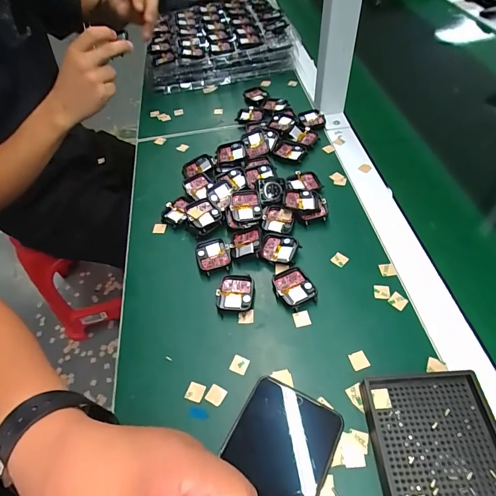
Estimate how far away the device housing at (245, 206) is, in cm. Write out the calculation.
Endpoints: (245, 190), (245, 223)
True size ≈ 4.2 cm
Apparent size = 223 - 190 = 33 px
Focal length ≈ 350 px
Depth = focal length · true size / apparent size = 350 · 4.2 / 33 = 44.5 cm
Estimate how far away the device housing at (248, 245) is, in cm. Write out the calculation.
Endpoints: (258, 227), (233, 258)
True size ≈ 4.7 cm
Apparent size = √((258 - 233)² + (258 - 227)²) = 40 px
Depth = focal length · true size / apparent size = 350 · 4.7 / 40 = 41.1 cm
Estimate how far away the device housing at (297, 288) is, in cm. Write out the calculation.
Endpoints: (279, 273), (297, 310)
True size ≈ 4.4 cm
Apparent size = √((297 - 279)² + (310 - 273)²) = 41 px
Depth = focal length · true size / apparent size = 350 · 4.4 / 41 = 37.6 cm
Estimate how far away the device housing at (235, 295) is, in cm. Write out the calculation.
Endpoints: (215, 294), (254, 294)
True size ≈ 4.1 cm
Apparent size = 254 - 215 = 39 px
Depth = focal length · true size / apparent size = 350 · 4.1 / 39 = 36.8 cm
